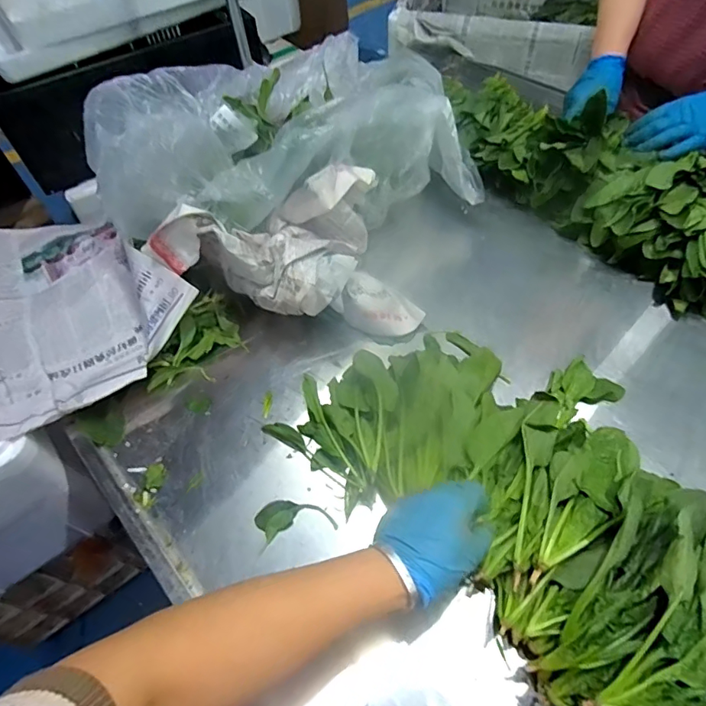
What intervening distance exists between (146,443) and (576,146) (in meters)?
0.741

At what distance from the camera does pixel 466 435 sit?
0.532m

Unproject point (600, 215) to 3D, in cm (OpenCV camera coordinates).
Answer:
(36.0, -20.0, 69.8)

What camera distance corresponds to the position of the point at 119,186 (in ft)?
2.044

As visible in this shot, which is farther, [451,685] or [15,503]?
[15,503]

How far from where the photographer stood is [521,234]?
80.0 centimetres

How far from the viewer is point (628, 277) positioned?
0.717 meters

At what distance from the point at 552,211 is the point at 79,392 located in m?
0.738

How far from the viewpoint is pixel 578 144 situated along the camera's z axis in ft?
2.420

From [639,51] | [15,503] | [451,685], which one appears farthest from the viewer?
[639,51]

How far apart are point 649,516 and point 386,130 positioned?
23.02 inches

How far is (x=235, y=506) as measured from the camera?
541 mm

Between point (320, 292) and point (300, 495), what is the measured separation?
248mm

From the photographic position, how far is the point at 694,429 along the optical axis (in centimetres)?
57.2

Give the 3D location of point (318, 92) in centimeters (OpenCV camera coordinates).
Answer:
(-6.6, -49.3, 90.9)

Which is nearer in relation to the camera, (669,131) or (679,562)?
(679,562)

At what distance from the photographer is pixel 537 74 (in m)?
1.145

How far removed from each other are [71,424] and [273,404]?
0.247 meters

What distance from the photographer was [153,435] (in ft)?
1.990

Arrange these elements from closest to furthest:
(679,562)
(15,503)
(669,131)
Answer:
(679,562)
(15,503)
(669,131)

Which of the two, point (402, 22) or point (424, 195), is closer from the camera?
point (424, 195)

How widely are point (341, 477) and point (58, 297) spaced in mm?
511

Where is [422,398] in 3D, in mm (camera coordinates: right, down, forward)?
(82, 53, 563)
